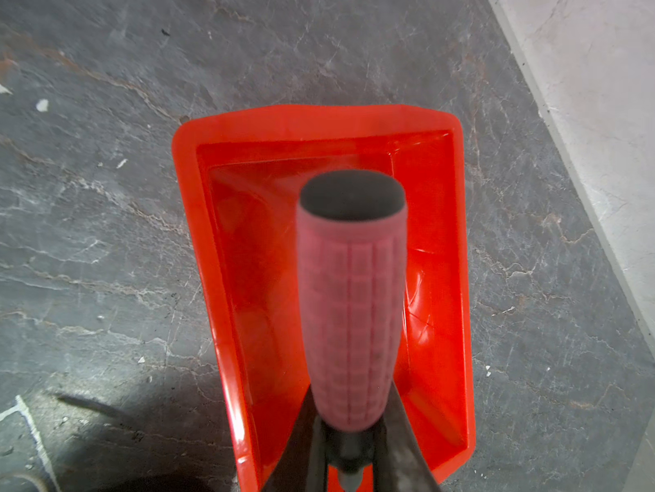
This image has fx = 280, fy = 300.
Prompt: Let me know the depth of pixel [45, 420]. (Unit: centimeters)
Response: about 14.6 centimeters

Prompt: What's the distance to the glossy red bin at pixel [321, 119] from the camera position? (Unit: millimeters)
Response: about 108 millimeters

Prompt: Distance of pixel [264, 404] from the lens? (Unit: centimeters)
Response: about 17.9 centimeters

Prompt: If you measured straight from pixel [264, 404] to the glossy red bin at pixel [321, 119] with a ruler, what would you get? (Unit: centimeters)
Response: about 16.0 centimeters

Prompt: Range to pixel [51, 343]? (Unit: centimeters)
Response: about 14.2 centimeters

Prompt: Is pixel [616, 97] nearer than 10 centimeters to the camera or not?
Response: nope

